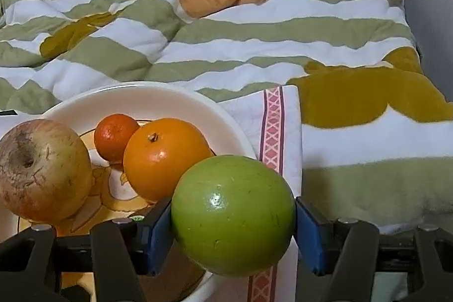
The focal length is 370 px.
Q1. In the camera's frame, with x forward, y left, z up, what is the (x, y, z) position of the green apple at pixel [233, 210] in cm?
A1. (11.6, 0.0, -3.0)

